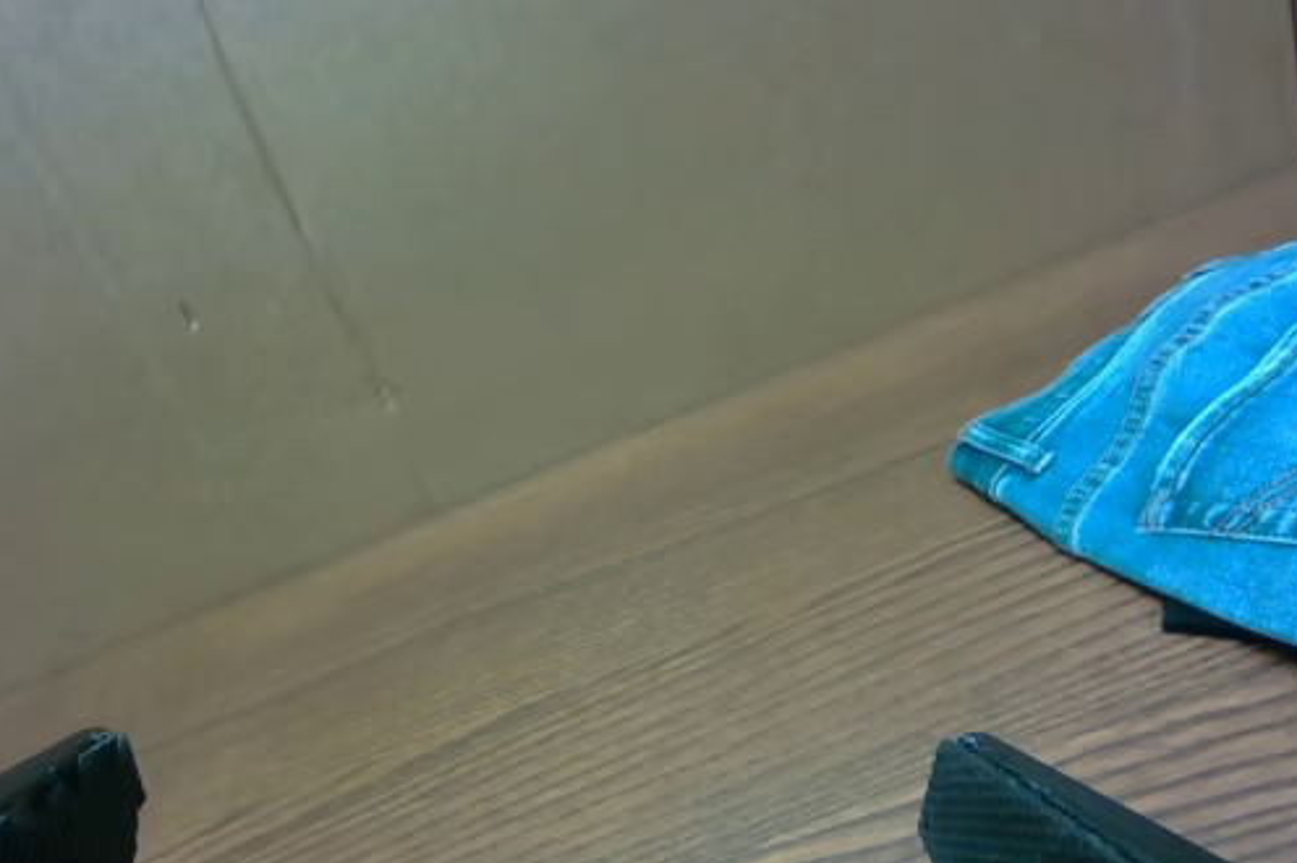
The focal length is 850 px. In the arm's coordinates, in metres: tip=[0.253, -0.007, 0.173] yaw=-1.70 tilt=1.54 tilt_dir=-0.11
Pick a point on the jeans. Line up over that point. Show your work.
Jeans: at (1185, 458)
Spot straight below the gripper: below the picture
Offset right in the picture ~ 0.202 m
Offset up in the picture ~ 0.223 m
Picture right, in the arm's axes = (cos(yaw), sin(yaw)) = (cos(-1.70), sin(-1.70)) = (-0.129, -0.992)
Picture up, in the arm's axes = (-sin(yaw), cos(yaw)) = (0.992, -0.129)
Move = offset right * picture right + offset up * picture up = 0.202 * (-0.129, -0.992) + 0.223 * (0.992, -0.129) = (0.195, -0.229) m
Goal = tip + move = (0.253, -0.007) + (0.195, -0.229) = (0.448, -0.236) m
Distance to move = sqrt(0.195**2 + (-0.229)**2) = 0.301 m
Lined up already (within 0.02 m)? 0.301 >= 0.02, so no
